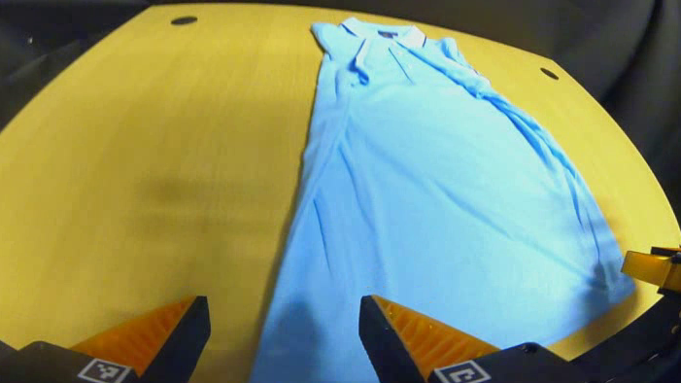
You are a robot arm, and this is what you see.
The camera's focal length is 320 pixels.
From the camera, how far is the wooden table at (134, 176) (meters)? 0.227m.
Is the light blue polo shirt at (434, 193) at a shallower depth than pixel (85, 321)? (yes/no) No.
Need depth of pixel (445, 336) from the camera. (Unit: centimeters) 10.7cm.
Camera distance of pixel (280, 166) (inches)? 10.5in.
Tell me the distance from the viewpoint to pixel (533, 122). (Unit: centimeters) 35.9cm.
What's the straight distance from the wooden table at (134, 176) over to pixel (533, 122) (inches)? 18.4in.
